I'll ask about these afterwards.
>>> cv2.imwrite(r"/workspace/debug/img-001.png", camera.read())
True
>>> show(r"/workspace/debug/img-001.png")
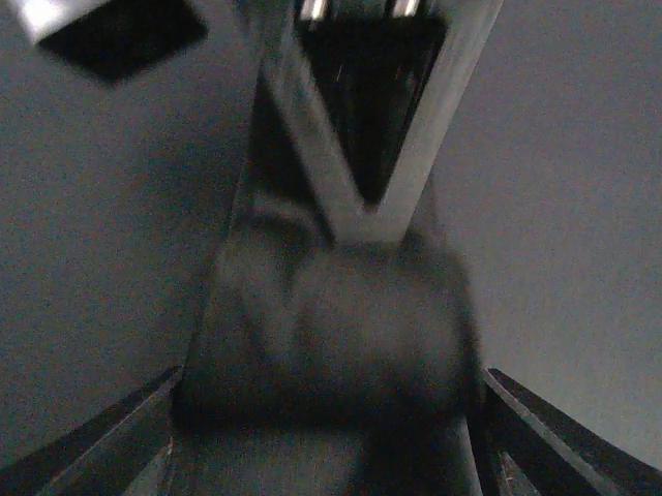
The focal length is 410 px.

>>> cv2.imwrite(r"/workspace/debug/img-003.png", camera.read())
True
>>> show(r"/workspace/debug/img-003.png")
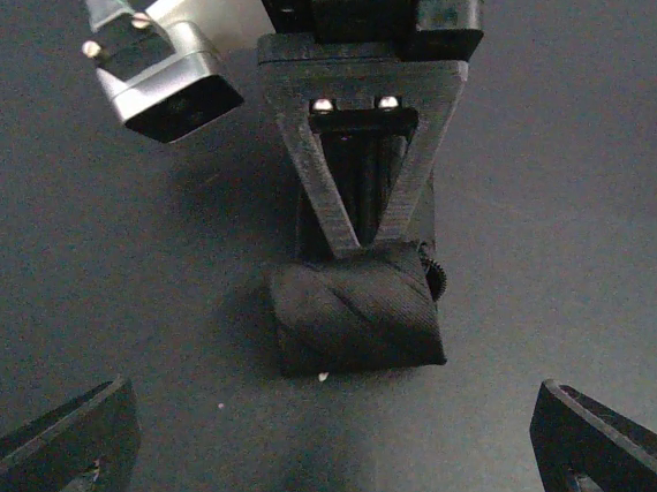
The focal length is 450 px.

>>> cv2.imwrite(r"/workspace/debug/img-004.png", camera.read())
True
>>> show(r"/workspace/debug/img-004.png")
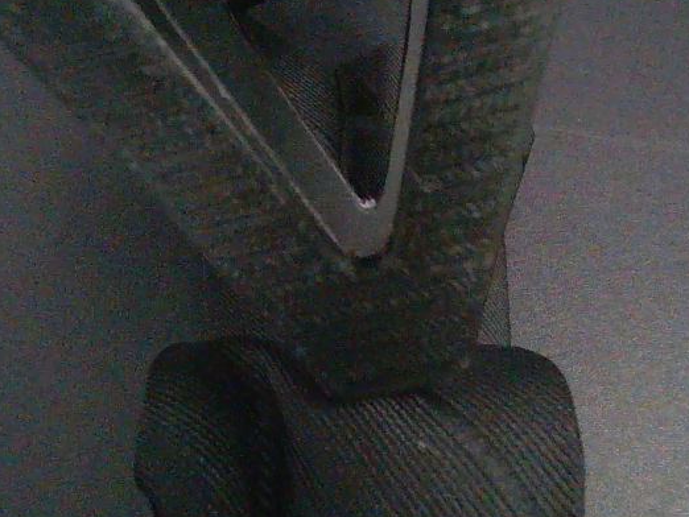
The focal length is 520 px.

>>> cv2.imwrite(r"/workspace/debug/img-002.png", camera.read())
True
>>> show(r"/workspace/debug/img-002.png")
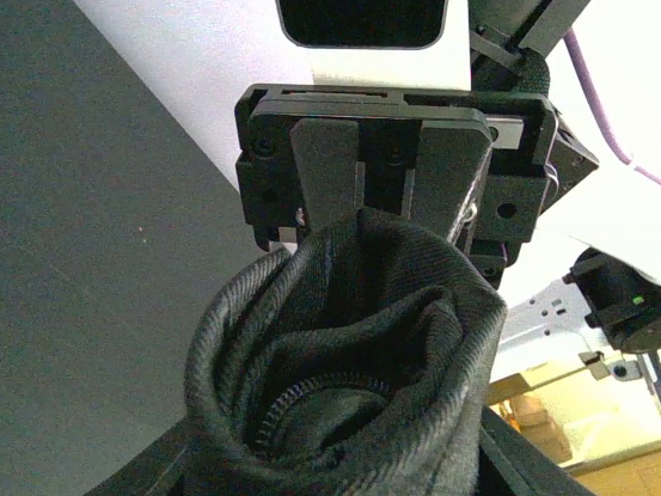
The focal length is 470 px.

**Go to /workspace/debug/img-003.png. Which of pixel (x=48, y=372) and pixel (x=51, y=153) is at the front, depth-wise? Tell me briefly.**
Pixel (x=48, y=372) is nearer the lens.

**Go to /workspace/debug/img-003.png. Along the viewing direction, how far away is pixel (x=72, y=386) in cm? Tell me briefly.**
It's about 15 centimeters away.

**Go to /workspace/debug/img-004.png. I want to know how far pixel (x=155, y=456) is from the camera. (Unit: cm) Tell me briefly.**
Close to 6 centimeters.

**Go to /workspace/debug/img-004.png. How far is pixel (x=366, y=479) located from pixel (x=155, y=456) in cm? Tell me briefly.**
Best guess: 2 centimeters.

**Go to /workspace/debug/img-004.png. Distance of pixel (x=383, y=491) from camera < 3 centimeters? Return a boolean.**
False

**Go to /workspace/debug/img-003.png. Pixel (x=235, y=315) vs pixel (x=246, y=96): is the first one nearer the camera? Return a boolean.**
True

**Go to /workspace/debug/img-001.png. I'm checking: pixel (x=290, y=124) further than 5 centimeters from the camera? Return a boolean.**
True

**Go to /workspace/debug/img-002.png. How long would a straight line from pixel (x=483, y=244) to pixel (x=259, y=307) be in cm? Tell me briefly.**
Close to 10 centimeters.

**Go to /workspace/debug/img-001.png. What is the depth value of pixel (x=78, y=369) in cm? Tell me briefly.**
10 centimeters or so.

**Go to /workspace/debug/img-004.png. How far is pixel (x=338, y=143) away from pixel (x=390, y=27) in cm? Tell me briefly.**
Roughly 6 centimeters.

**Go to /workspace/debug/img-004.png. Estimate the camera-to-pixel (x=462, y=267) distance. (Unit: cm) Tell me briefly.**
Around 5 centimeters.

